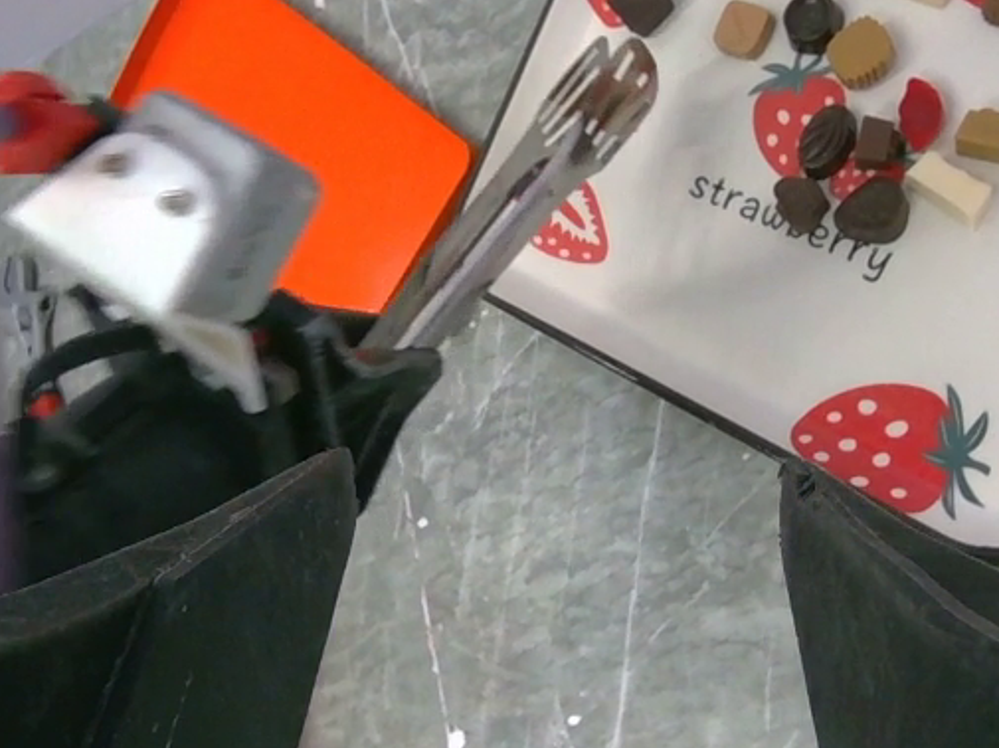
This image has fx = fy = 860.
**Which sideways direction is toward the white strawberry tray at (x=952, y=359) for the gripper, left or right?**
Right.

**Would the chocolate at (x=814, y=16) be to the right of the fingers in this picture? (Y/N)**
Y.

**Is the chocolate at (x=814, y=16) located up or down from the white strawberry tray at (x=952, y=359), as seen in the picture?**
Up.

